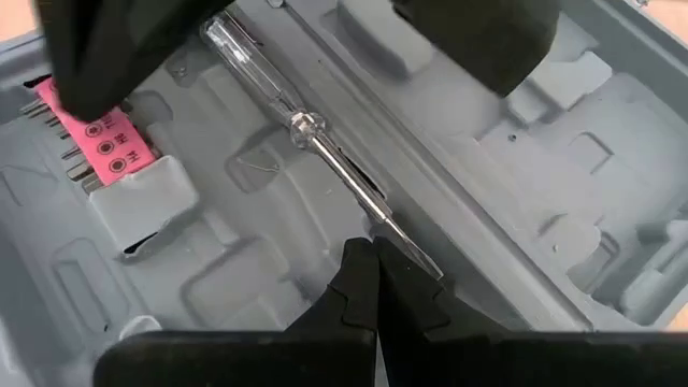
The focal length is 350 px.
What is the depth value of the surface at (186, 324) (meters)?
Around 0.110 m.

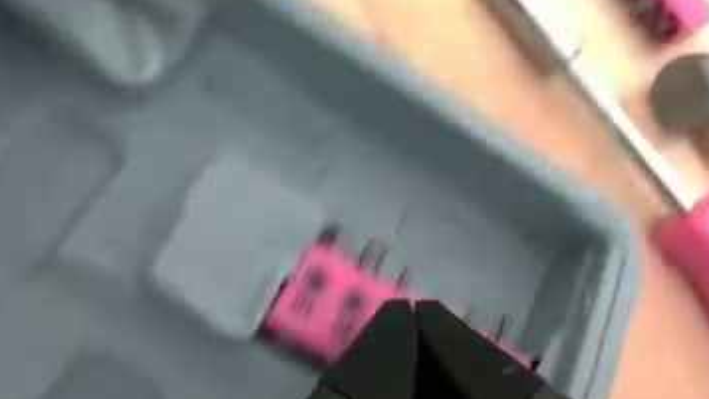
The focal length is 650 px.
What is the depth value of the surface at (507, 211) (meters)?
Around 0.148 m.

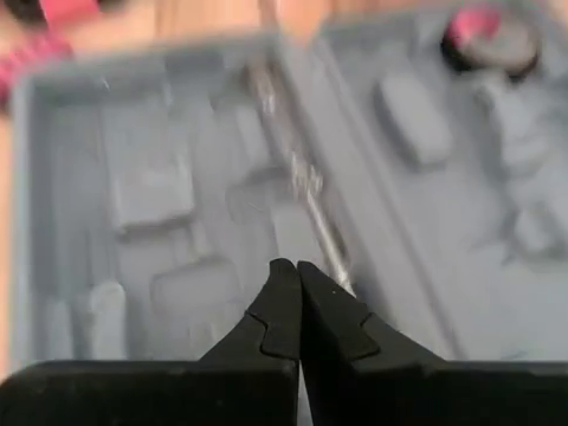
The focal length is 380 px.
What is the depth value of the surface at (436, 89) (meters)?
Around 0.193 m.

